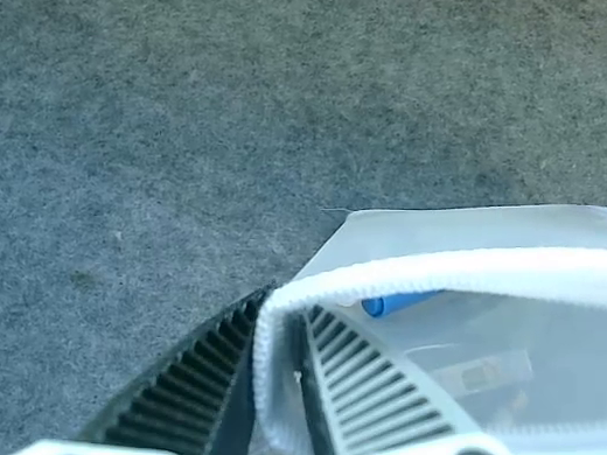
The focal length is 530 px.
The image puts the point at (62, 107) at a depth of 30 cm.
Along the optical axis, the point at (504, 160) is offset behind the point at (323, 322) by 20 cm.
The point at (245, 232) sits 29 cm from the camera.
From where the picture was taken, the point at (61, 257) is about 28 cm away.
